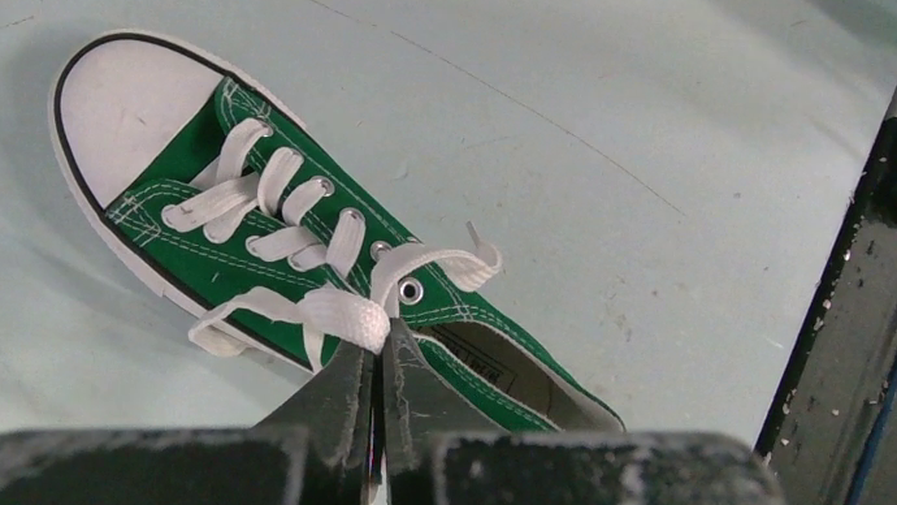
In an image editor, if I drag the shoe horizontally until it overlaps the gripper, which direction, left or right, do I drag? right
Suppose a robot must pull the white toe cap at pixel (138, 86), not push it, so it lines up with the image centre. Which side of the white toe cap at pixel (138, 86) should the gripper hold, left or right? right
